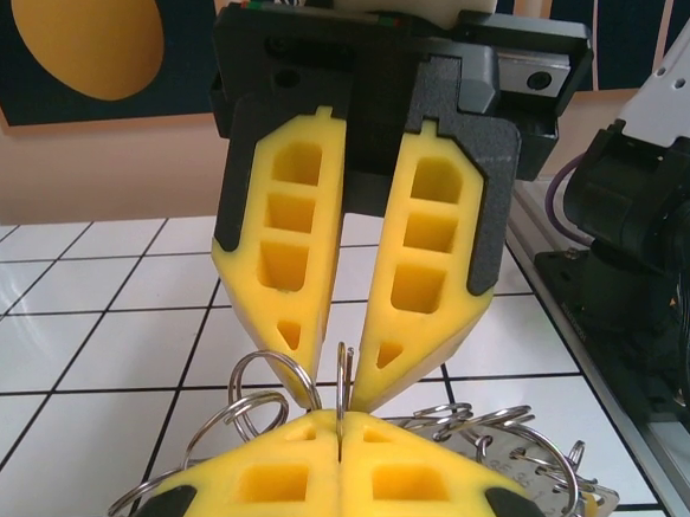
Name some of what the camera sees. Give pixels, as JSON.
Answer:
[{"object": "keyring", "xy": [345, 375]}]

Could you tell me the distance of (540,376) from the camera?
0.34 meters

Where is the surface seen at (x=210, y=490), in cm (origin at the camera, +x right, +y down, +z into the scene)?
(-1.9, 3.2, 6.3)

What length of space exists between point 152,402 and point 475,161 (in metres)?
0.32

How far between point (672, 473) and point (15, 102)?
783 millimetres

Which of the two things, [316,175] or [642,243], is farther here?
[642,243]

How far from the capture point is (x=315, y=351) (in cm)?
10.0

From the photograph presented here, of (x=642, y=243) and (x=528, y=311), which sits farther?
(x=528, y=311)

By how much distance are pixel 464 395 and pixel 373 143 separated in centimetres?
24.5

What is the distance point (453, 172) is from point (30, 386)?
1.268ft

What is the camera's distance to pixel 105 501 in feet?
0.90

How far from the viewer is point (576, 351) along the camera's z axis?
363 millimetres

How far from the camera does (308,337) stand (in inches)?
3.89

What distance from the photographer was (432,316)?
3.90 inches

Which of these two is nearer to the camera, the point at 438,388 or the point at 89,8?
the point at 438,388

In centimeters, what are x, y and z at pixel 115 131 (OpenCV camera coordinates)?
(-31.1, -17.1, 62.5)

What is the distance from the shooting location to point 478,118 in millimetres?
107

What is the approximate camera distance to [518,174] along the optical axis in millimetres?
145
